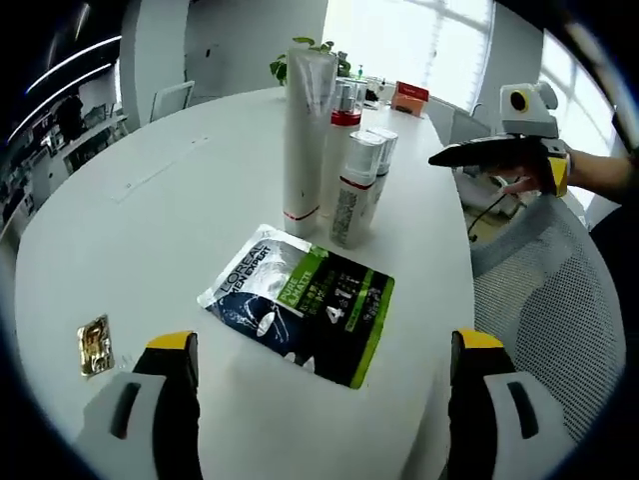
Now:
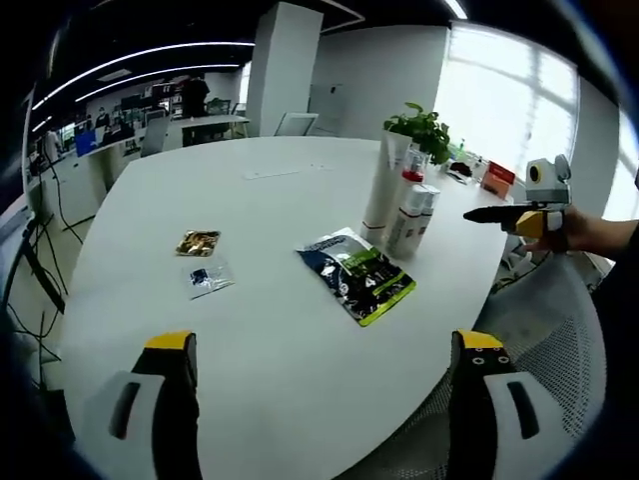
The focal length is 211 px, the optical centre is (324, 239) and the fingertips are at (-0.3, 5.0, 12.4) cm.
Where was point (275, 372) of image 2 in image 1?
out of view
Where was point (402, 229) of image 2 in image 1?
[354, 208]
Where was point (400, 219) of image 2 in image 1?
[346, 193]
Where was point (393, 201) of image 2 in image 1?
[323, 165]
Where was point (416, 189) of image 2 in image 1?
[366, 140]
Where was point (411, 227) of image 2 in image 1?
[366, 201]
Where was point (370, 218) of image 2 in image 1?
[296, 204]
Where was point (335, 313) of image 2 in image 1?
[309, 388]
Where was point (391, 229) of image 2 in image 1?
[334, 210]
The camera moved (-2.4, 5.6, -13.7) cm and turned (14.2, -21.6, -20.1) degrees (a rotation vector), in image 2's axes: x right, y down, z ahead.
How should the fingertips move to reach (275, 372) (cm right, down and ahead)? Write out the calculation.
In image 1: out of view, so can't triangulate
Depth ≈ 17.1 cm
Right of the camera ≈ -4.8 cm
Down from the camera ≈ 12.8 cm
From the fingertips = (right, down, depth) - fingertips = (-4.8, 12.8, 17.1) - (-0.3, 5.0, 12.4) = (-4.5, 7.8, 4.7) cm
Between the fingers? no
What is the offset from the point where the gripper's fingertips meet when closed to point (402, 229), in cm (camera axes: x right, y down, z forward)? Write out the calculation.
In image 1: (354, 208)
Lens distortion: small
With the camera's turn undone = (354, 208) rotated by (-14.2, 21.6, 20.1) degrees = (444, 289)
Disparity in y = 289 - 229 = 60 px
Pixels from centre = 289 - 239 = 50 px
Depth = (focal length × move down - pixels from centre × move ahead) / disparity = (211 × 5.6 - 50 × (-13.7)) / 60 = (1181.6 - (-685)) / 60 = 1866.6 / 60 = 31.1 cm
Right of the camera ≈ 12.1 cm
Down from the camera ≈ -1.5 cm
From the fingertips = (right, down, depth) - fingertips = (12.1, -1.5, 31.1) - (-0.3, 5.0, 12.4) = (12.4, -6.5, 18.7) cm
Between the fingers? no
